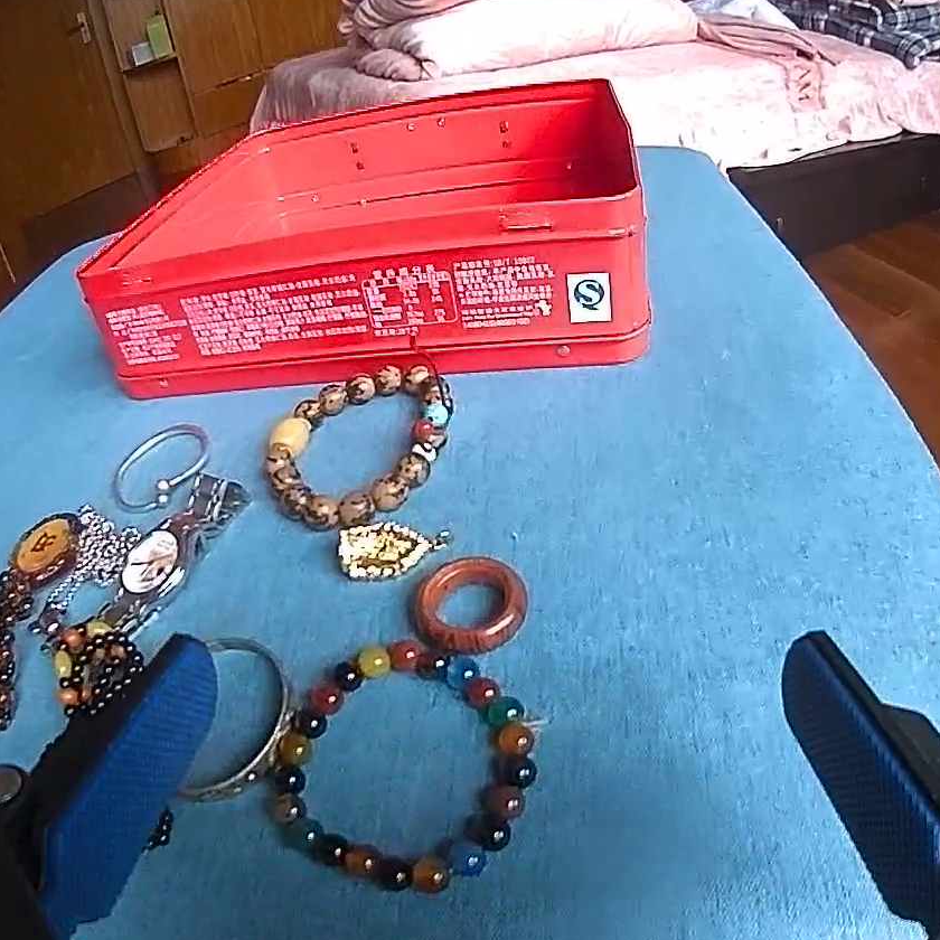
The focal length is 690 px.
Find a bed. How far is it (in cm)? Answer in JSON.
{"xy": [724, 77], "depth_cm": 104.9}
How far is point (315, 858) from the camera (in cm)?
12.9
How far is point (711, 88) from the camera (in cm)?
103.9
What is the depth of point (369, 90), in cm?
117.1
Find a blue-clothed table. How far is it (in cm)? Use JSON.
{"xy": [724, 503], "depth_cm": 19.5}
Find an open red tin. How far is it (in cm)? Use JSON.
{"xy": [377, 301], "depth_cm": 24.9}
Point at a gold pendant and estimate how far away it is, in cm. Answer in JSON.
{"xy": [383, 550], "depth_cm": 19.3}
